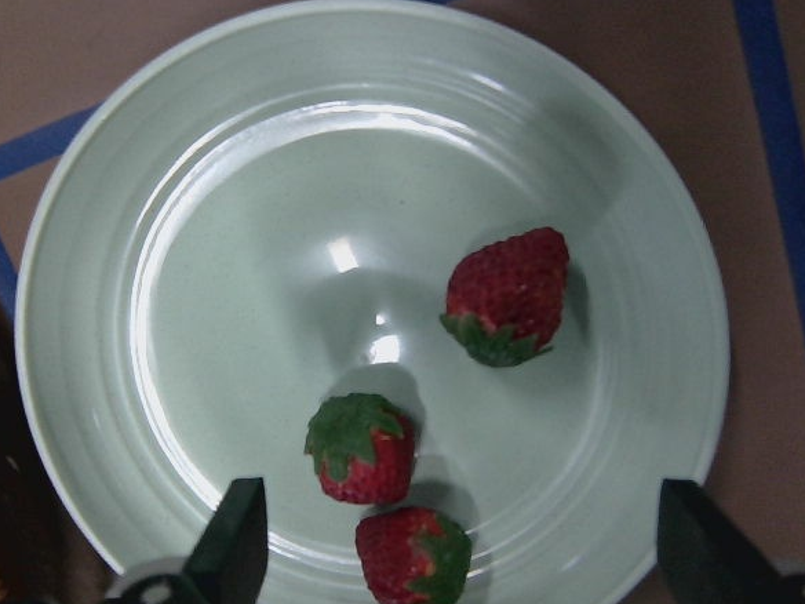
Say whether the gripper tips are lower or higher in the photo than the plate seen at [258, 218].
lower
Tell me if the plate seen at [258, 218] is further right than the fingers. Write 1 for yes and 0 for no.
0
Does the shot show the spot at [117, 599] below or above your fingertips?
below
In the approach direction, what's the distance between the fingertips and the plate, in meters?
0.040 metres
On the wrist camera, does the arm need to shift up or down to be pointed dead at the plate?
up
